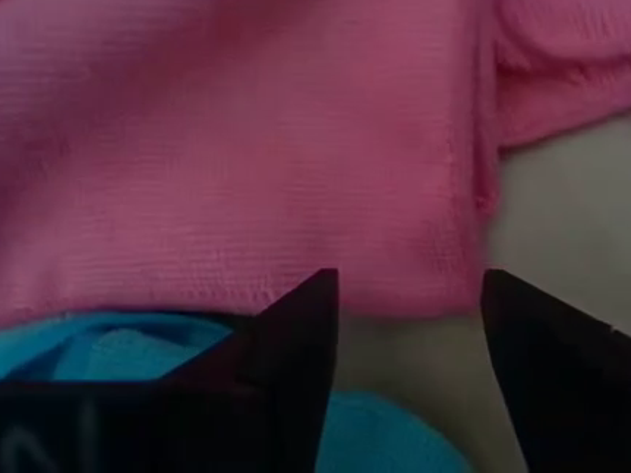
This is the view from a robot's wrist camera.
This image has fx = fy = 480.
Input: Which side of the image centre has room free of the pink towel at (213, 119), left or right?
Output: Right.
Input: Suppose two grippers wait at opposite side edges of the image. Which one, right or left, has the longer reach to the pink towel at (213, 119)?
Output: Right.
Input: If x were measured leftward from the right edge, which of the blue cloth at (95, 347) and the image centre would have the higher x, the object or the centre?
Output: The object.
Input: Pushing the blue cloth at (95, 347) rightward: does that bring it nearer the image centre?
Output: Yes.
